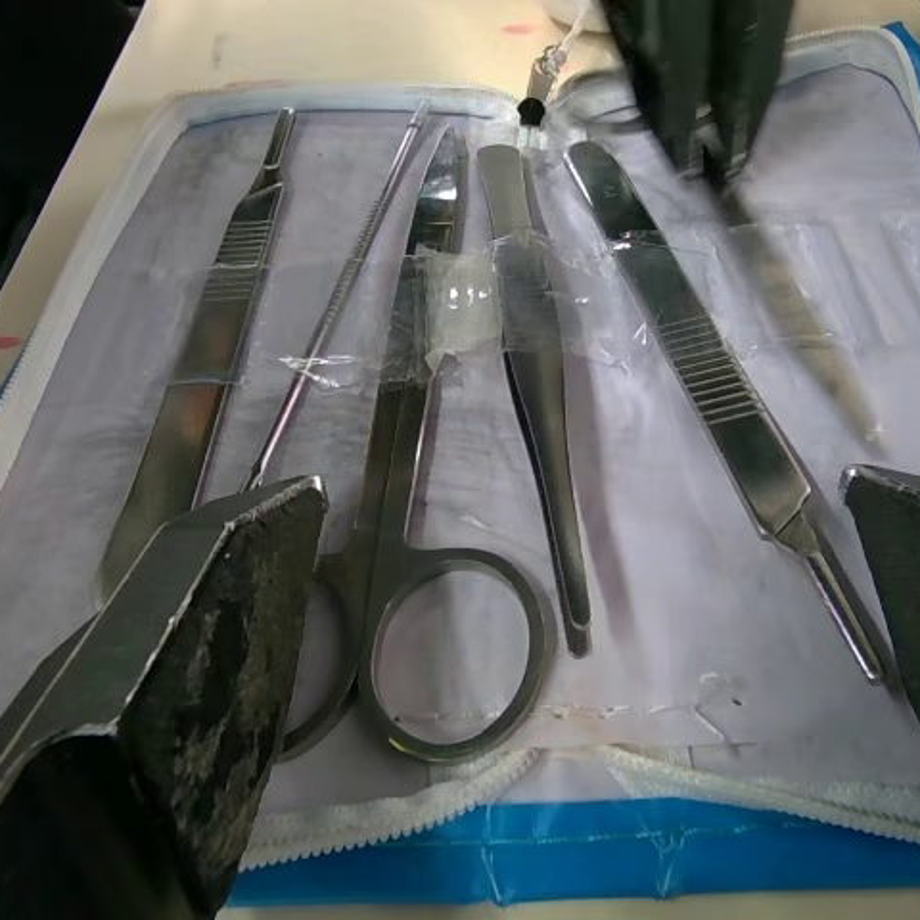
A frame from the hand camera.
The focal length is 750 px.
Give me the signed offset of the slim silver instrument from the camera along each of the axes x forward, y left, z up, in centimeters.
9.9, -3.4, -0.4
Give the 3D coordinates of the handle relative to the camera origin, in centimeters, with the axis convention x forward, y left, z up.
9.6, 1.4, -1.5
